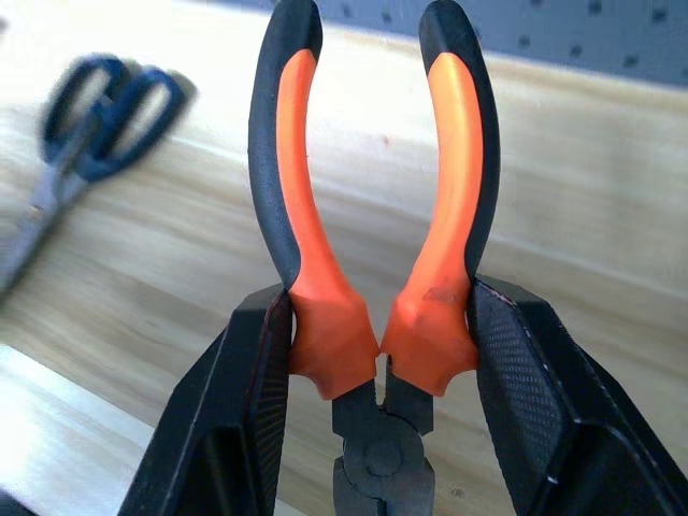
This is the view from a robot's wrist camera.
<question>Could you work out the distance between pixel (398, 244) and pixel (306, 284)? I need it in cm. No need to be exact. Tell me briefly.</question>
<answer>Straight line: 12 centimetres.</answer>
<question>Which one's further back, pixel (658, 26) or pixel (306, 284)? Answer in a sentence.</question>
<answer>Pixel (658, 26) is further away.</answer>
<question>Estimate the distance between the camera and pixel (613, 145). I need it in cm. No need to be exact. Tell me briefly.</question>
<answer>Maybe 20 centimetres.</answer>
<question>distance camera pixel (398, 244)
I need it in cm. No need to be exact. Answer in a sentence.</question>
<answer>Its depth is about 21 centimetres.</answer>
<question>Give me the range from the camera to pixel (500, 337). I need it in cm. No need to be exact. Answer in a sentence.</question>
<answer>It's 8 centimetres away.</answer>
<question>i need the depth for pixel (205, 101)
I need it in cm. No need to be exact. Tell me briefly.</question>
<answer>Estimated at 26 centimetres.</answer>
